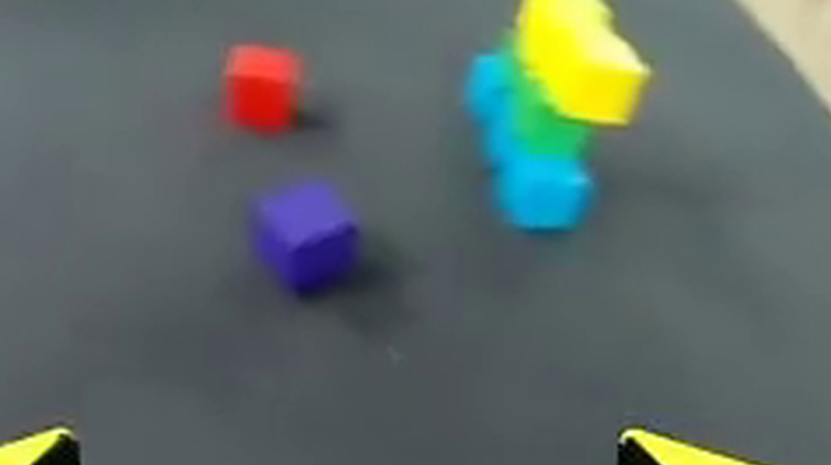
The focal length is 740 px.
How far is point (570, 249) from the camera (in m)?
0.35
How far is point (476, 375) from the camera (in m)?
0.28
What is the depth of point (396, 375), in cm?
27.5
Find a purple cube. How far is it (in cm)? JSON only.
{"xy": [302, 225], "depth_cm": 28.6}
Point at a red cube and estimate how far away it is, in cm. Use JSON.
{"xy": [263, 71], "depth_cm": 36.7}
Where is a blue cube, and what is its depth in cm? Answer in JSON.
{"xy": [542, 194], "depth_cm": 34.3}
